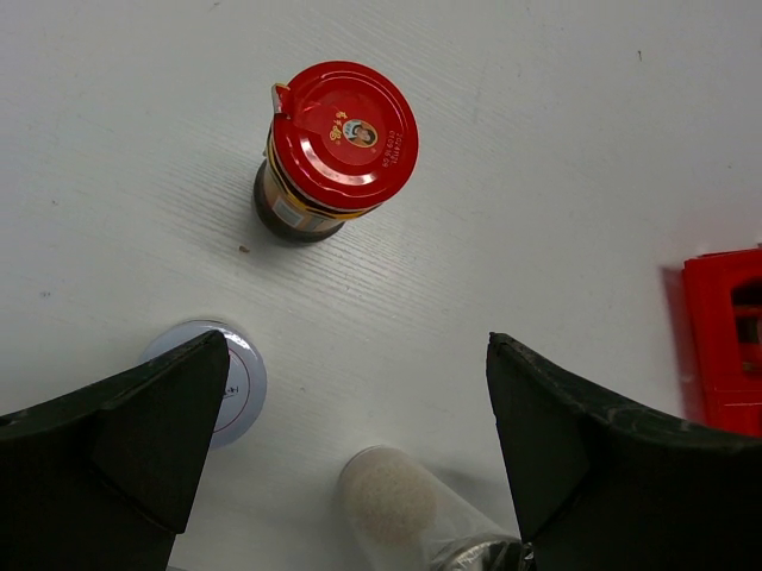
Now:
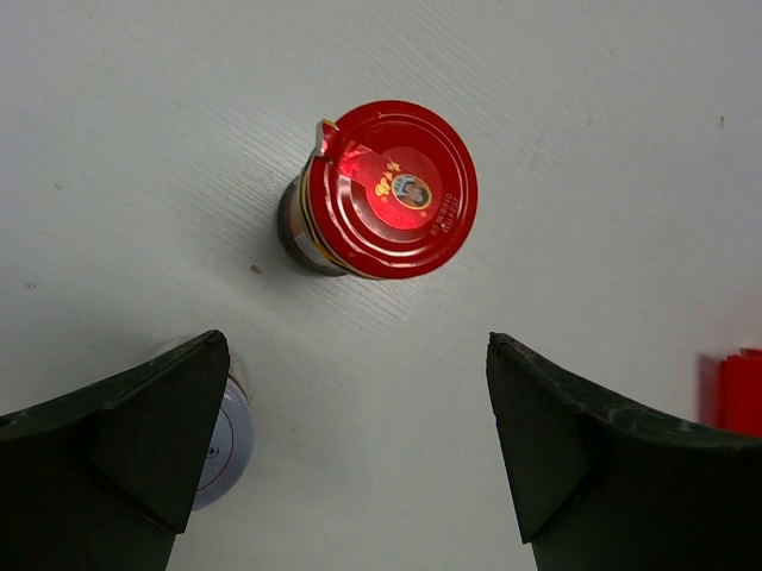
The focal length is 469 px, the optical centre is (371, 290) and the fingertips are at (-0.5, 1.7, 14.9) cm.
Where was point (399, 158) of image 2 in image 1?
[344, 107]
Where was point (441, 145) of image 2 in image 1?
[377, 92]
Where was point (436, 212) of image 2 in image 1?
[383, 147]
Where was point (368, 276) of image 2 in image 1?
[338, 210]
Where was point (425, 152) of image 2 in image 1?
[365, 99]
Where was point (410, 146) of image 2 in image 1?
[352, 96]
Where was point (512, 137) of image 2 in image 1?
[452, 96]
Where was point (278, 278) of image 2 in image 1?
[264, 254]
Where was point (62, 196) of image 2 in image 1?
[60, 211]
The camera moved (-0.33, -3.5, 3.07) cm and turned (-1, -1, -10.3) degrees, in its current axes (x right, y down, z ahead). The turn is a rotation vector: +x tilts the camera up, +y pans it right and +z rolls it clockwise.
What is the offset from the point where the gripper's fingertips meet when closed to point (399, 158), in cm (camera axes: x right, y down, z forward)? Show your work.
Same point in image 1: (344, 107)
Lens distortion: small
Corrected for the turn = (344, 107) rotated by (1, 1, 10.3) degrees = (386, 96)
Disparity in y = 96 − 158 = -62 px
Pixels from centre = 96 − 290 = -194 px
Depth = (focal length × move down − pixels from centre × move ahead) / disparity = (469 × (-3.5) − (-194) × 3.07) / (-62) = (-1641.5 − (-595.58)) / (-62) = -1045.92 / (-62) = 16.9 cm
Right of the camera = (x − centre x) × depth / focal length = (399 − 371) × 16.9 / 469 = 1.0 cm
Down from the camera = (y − centre y) × depth / focal length = (158 − 290) × 16.9 / 469 = -4.8 cm
From the fingertips = (right, down, depth) − fingertips = (1.0, -4.8, 16.9) − (-0.5, 1.7, 14.9) = (1.5, -6.5, 2.0) cm
Would the fingertips close on that exact spot? no
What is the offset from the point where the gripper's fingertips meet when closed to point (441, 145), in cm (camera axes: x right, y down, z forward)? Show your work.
Same point in image 1: (377, 92)
Lens distortion: small
Corrected for the turn = (377, 92) rotated by (1, 1, 10.3) degrees = (422, 87)
Disparity in y = 87 − 145 = -58 px
Pixels from centre = 87 − 290 = -203 px
Depth = (focal length × move down − pixels from centre × move ahead) / disparity = (469 × (-3.5) − (-203) × 3.07) / (-58) = (-1641.5 − (-623.21)) / (-58) = -1018.29 / (-58) = 17.6 cm
Right of the camera = (x − centre x) × depth / focal length = (441 − 371) × 17.6 / 469 = 2.6 cm
Down from the camera = (y − centre y) × depth / focal length = (145 − 290) × 17.6 / 469 = -5.4 cm
From the fingertips = (right, down, depth) − fingertips = (2.6, -5.4, 17.6) − (-0.5, 1.7, 14.9) = (3.1, -7.1, 2.7) cm
Would the fingertips close on that exact spot? no
